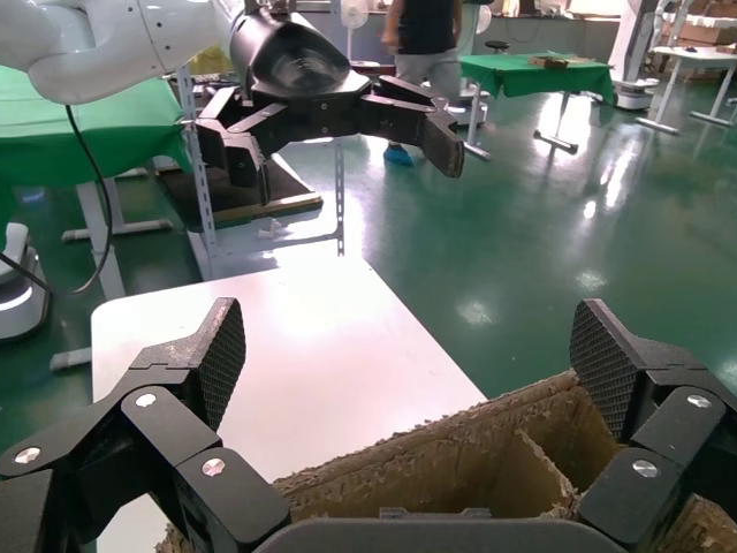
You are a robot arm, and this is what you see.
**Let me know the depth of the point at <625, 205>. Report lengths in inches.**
approx. 127.6 in

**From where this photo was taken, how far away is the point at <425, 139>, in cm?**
approx. 30.1 cm

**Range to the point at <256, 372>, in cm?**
approx. 85.0 cm

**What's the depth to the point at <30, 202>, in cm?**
approx. 292.1 cm

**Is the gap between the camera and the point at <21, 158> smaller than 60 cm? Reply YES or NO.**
NO

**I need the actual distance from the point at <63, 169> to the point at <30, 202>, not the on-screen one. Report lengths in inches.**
approx. 75.6 in

